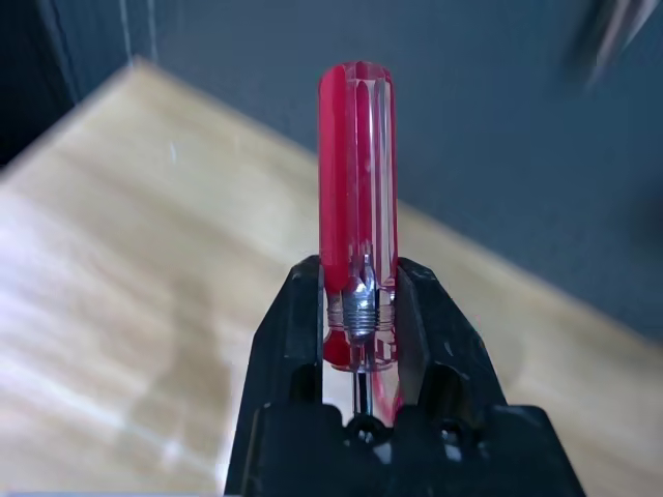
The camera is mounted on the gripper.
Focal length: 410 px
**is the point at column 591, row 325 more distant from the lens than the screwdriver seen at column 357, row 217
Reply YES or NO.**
YES

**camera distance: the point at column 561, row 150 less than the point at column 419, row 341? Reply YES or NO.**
NO

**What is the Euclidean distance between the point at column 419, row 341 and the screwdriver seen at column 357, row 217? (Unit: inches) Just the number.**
1.6

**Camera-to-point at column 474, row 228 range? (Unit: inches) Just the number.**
13.6

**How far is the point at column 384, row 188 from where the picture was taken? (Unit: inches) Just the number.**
4.6

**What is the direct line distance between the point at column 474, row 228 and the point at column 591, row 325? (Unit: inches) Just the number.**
5.5

